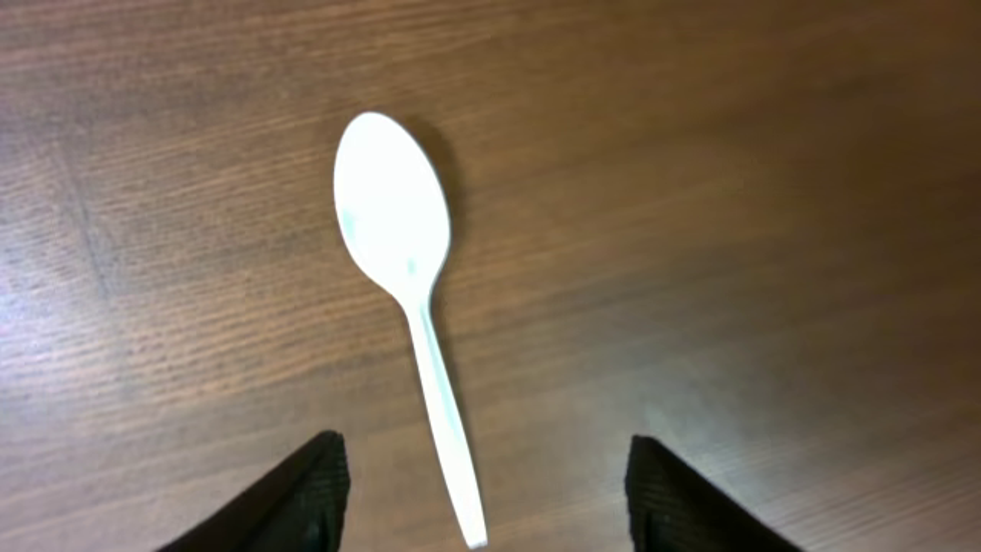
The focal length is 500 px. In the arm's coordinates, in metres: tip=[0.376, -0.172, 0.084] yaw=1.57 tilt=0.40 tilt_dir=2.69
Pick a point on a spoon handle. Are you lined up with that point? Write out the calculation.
Spoon handle: at (437, 391)
Spot straight below the gripper: (441, 348)
Gap right in the picture ≈ -0.002 m
Gap up in the picture ≈ -0.016 m
Picture right, in the arm's axes = (cos(yaw), sin(yaw)) = (cos(1.57), sin(1.57)) = (0.001, 1.000)
Picture up, in the arm's axes = (-sin(yaw), cos(yaw)) = (-1.000, 0.001)
Move = gap right · picture right + gap up · picture up = -0.002 · (0.001, 1.000) + (-0.016) · (-1.000, 0.001) = (0.016, -0.002) m
Goal = tip + move = (0.376, -0.172) + (0.016, -0.002) = (0.392, -0.174) m
Length of the move = √(0.016² + (-0.002)²) = 0.016 m
Lined up (within 0.02 m)? 0.016 < 0.02, so yes
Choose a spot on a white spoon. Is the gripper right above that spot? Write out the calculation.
White spoon: at (393, 216)
Spot straight below the gripper: (441, 348)
Gap right in the picture ≈ -0.017 m
Gap up in the picture ≈ 0.049 m
Picture right, in the arm's axes = (cos(yaw), sin(yaw)) = (cos(1.57), sin(1.57)) = (0.001, 1.000)
Picture up, in the arm's axes = (-sin(yaw), cos(yaw)) = (-1.000, 0.001)
Move = gap right · picture right + gap up · picture up = -0.017 · (0.001, 1.000) + 0.049 · (-1.000, 0.001) = (-0.049, -0.017) m
Goal = tip + move = (0.376, -0.172) + (-0.049, -0.017) = (0.327, -0.189) m
Length of the move = √((-0.049)² + (-0.017)²) = 0.052 m
Lined up (within 0.02 m)? 0.052 ≥ 0.02, so no
